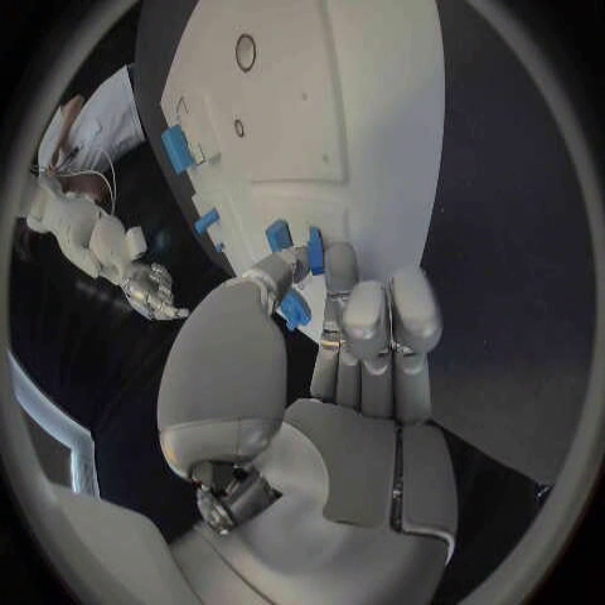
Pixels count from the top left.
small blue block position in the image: x=295, y=309
